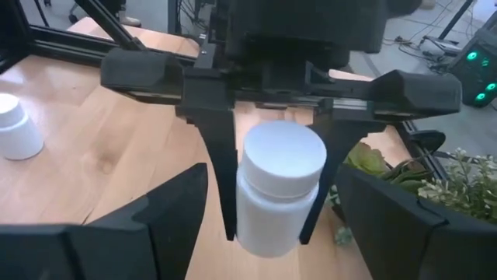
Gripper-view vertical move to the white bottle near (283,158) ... Up.
